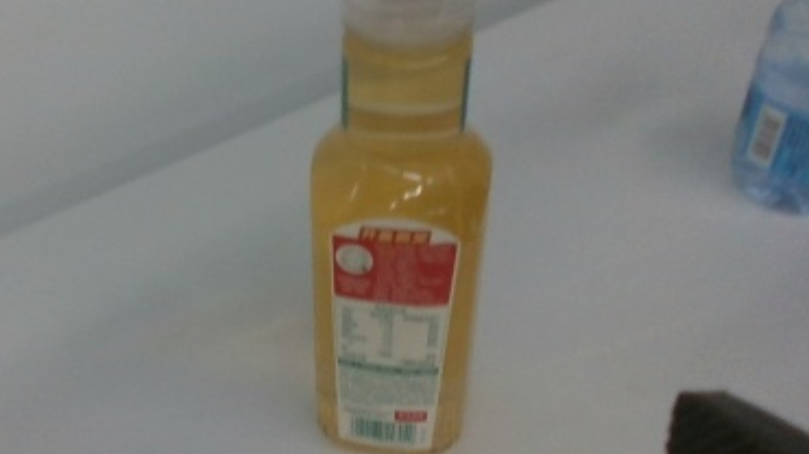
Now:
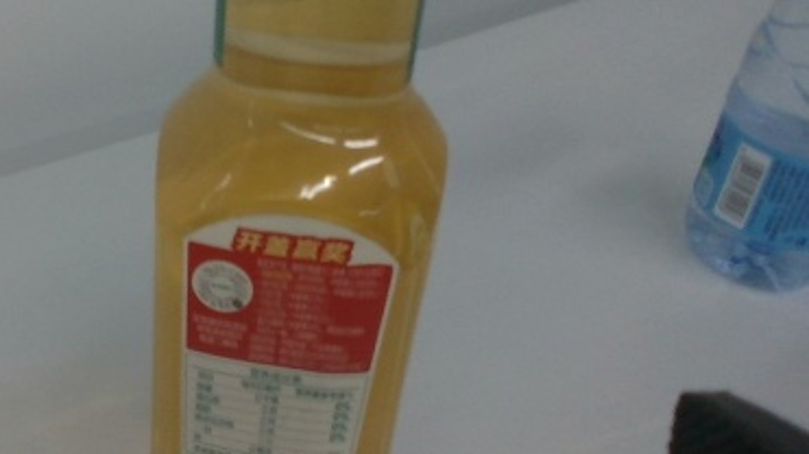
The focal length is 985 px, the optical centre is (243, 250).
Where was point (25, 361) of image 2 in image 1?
[221, 296]
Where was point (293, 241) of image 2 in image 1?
[395, 232]
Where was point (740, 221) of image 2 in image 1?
[766, 162]
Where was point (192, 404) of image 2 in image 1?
[340, 328]
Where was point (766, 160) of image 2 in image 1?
[782, 116]
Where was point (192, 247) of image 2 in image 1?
[335, 238]
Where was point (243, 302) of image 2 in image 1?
[367, 268]
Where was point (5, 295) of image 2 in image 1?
[202, 249]
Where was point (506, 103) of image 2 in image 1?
[590, 60]
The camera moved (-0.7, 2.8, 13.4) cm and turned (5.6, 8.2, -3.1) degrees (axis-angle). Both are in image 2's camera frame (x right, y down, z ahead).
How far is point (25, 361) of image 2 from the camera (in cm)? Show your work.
Match in image 1: (221, 296)
Lens distortion: small
Corrected for the turn = (221, 296) rotated by (-5.6, -8.2, 3.1) degrees = (72, 390)
Shift in x = 72 - 25 = 47 px
Pixels from centre = 72 - 243 = -171 px
Depth = (focal length * move right - pixels from centre * move ahead) / shift = (985 * (-0.7) - (-171) * 13.4) / 47 = (-689.5 - (-2291.4)) / 47 = 1601.9 / 47 = 34.1 cm
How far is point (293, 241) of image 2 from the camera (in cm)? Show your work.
Match in image 1: (395, 232)
Lens distortion: small
Corrected for the turn = (395, 232) rotated by (-5.6, -8.2, 3.1) degrees = (251, 333)
Shift in y = 333 - 241 = 92 px
Pixels from centre = 333 - 250 = 83 px
Depth = (focal length * move down - pixels from centre * move ahead) / shift = (985 * 2.8 - 83 * 13.4) / 92 = (2758 - 1112.2) / 92 = 1645.8 / 92 = 17.9 cm
